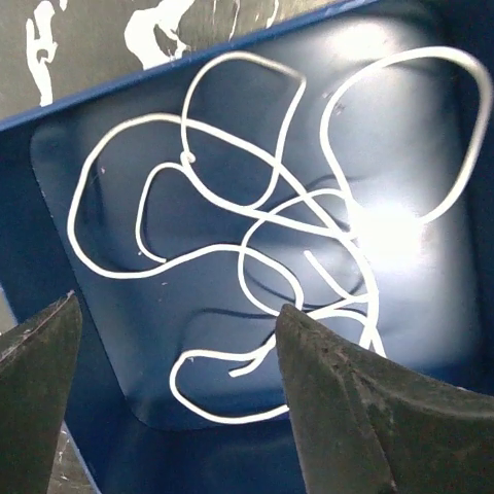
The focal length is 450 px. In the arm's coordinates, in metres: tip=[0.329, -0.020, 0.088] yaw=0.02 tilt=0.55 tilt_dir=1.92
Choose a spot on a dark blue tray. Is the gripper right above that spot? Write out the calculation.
Dark blue tray: at (460, 333)
Spot straight below the gripper: (203, 240)
Gap right in the image ≈ 0.120 m
Gap up in the image ≈ -0.037 m
Image right, in the arm's axes = (cos(yaw), sin(yaw)) = (cos(0.02), sin(0.02)) = (1.000, 0.020)
Image up, in the arm's axes = (-sin(yaw), cos(yaw)) = (-0.020, 1.000)
Move = gap right · image right + gap up · image up = 0.120 · (1.000, 0.020) + (-0.037) · (-0.020, 1.000) = (0.121, -0.035) m
New position = tip + move = (0.329, -0.020) + (0.121, -0.035) = (0.450, -0.055) m
Length of the move = √(0.121² + (-0.035)²) = 0.126 m
Lined up (within 0.02 m)? 0.126 ≥ 0.02, so no
